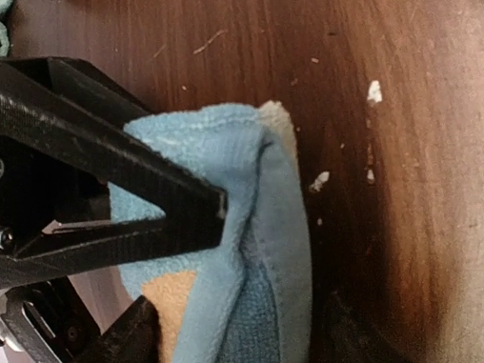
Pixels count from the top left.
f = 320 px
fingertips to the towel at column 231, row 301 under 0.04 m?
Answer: Yes
